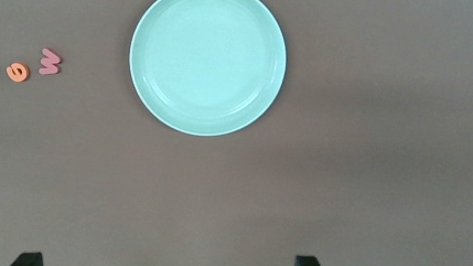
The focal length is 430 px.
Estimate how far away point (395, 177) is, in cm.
61.4
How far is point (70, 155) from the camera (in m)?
0.615
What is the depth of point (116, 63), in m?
0.571
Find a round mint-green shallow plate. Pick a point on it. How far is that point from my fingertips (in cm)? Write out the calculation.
Where the fingertips would meet: at (173, 265), depth ≈ 16.4 cm
Round mint-green shallow plate: at (206, 48), depth ≈ 56.0 cm
Ahead = object depth − fingertip depth = 56.0 − 16.4 = 39.6 cm
Right of the fingertips ≈ 1.8 cm
Down from the fingertips ≈ -14.1 cm
Total distance = √(ahead² + right² + down²) = √(39.6² + 1.8² + (-14.1)²) = 42.1 cm
